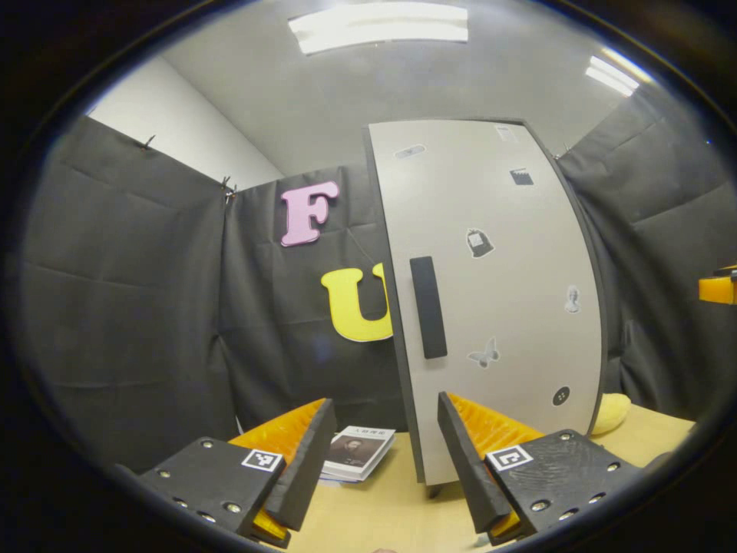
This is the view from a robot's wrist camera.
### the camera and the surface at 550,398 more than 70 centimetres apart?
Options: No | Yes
No

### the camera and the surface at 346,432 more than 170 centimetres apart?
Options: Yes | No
No

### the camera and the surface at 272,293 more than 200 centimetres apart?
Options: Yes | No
No

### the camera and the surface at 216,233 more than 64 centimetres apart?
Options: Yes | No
Yes

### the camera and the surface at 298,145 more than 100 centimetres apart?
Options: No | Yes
Yes

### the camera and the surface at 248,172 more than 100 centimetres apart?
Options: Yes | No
Yes

